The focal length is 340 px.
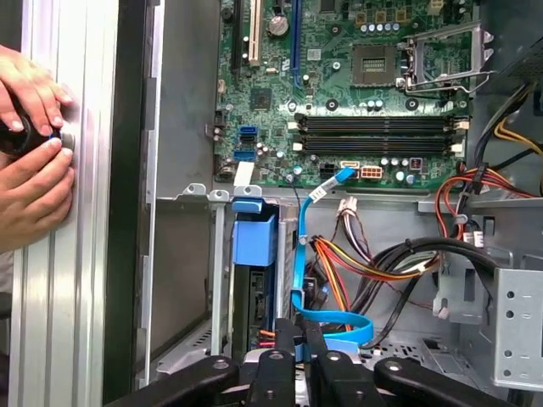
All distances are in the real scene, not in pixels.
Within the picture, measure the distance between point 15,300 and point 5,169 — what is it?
0.182 meters

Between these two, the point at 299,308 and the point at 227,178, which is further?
the point at 227,178

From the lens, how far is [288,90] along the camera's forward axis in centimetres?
33.9

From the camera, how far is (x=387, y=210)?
0.330m

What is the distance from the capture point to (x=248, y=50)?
343mm

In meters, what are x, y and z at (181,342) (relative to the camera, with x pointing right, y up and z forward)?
(-0.071, -0.107, 0.266)

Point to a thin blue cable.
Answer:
(301, 248)

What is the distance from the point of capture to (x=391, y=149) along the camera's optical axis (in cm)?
31.4

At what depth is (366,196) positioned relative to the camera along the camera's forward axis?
0.333 metres

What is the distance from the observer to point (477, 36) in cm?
28.4

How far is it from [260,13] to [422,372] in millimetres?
348

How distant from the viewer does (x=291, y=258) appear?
0.251 meters

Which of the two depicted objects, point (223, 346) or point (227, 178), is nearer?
point (223, 346)

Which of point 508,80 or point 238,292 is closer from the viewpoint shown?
point 238,292

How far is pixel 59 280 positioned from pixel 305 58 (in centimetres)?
38.8

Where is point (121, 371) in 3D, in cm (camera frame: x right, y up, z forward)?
(-9.0, -9.8, 19.9)

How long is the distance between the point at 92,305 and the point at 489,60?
1.586 feet

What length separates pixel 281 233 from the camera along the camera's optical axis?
8.21 inches
